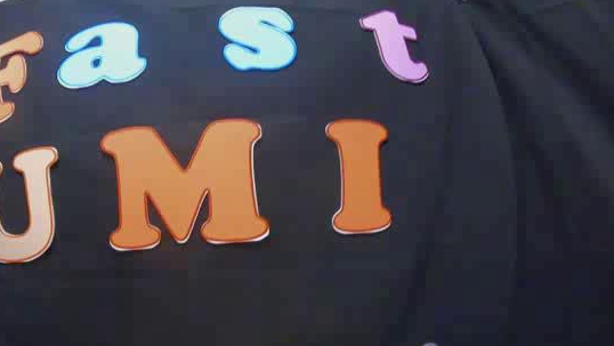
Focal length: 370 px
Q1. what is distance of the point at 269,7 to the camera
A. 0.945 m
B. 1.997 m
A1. A

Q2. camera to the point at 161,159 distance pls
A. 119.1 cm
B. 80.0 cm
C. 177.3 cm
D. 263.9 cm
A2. B

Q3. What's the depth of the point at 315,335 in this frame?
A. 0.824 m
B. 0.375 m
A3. A

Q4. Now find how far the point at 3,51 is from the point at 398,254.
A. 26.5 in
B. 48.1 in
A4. B

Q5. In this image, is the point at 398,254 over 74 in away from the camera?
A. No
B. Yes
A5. A

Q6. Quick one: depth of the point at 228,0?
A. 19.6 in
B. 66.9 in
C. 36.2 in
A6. C

